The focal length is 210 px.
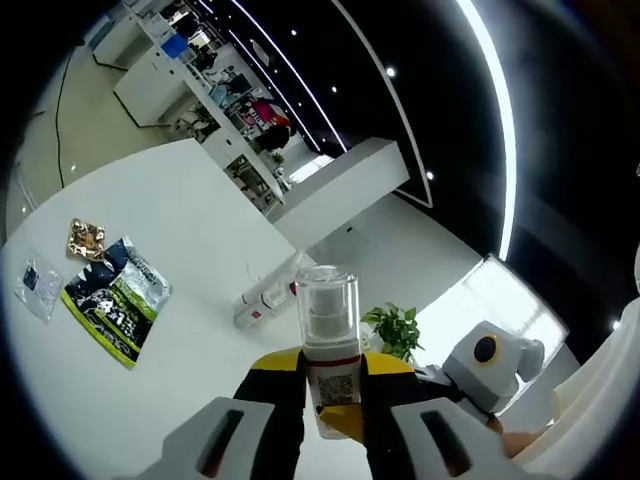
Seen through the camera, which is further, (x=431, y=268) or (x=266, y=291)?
(x=431, y=268)

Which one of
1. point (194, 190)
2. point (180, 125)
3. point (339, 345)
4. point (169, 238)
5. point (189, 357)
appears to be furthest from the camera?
point (180, 125)

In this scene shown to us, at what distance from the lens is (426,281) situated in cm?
264.5

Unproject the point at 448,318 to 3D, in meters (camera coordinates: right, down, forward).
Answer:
(1.470, 0.804, 2.237)

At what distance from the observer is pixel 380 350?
1037 mm

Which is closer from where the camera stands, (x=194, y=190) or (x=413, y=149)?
(x=194, y=190)

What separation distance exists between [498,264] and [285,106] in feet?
20.628

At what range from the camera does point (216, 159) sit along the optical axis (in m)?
1.817

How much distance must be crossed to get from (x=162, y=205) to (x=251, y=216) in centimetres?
53.8

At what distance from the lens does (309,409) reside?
347mm

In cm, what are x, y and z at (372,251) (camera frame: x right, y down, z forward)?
(68.7, -3.2, 335.7)

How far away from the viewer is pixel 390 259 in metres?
3.121

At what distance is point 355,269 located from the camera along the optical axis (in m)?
3.301

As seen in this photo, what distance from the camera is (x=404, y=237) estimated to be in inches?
127.80

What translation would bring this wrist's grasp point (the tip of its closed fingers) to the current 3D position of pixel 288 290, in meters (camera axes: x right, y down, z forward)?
(-0.077, 0.021, 0.275)

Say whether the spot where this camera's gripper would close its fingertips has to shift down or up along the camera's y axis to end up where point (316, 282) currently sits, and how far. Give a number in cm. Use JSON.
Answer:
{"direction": "up", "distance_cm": 3.8}

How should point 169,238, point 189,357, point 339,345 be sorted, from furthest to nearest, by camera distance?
point 169,238
point 189,357
point 339,345

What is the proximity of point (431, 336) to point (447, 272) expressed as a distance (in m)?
0.904

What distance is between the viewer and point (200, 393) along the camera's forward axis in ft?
0.603

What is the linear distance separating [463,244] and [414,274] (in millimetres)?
899

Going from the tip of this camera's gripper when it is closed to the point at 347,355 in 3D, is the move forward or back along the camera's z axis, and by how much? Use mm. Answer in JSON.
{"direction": "back", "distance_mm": 33}

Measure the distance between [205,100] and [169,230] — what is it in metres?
2.470

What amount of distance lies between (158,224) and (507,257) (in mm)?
2919

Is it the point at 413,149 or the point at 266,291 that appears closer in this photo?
the point at 266,291

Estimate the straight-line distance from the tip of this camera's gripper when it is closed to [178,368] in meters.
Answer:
0.212

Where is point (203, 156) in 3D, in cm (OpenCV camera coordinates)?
(-53.6, -41.2, 71.2)

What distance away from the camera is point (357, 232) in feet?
12.219
